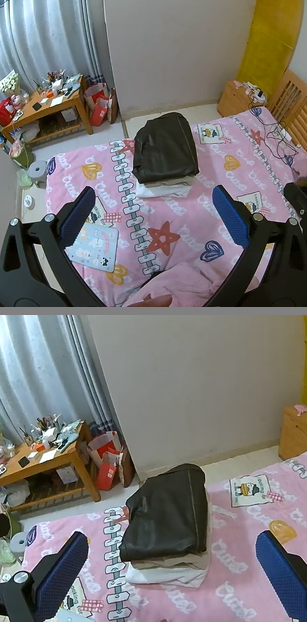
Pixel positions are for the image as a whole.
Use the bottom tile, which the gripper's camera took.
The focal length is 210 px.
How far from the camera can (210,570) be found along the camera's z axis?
2.080 feet

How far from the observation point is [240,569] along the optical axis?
60.7 cm

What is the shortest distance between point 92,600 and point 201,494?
0.542 m

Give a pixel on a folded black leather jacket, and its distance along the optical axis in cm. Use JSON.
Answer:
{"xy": [168, 515], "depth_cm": 64.3}

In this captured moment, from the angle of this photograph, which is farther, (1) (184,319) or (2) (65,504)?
(2) (65,504)

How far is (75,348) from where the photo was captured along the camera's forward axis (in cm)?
142.5

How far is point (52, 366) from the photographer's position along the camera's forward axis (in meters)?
1.489

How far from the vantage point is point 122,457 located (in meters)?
1.639

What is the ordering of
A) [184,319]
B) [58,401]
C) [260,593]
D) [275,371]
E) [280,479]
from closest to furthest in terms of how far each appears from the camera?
1. [260,593]
2. [280,479]
3. [184,319]
4. [275,371]
5. [58,401]

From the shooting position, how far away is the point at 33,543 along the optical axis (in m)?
0.860

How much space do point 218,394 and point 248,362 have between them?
1.113 ft

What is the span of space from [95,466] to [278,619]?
169.1cm

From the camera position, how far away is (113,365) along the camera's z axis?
3.900ft

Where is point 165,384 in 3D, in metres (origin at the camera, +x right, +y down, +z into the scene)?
(0.075, -0.552, 1.320)

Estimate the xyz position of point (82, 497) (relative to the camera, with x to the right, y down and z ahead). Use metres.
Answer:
(-0.633, 0.247, 1.784)

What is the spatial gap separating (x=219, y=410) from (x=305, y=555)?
1189 mm

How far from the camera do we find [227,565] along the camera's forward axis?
63.1cm
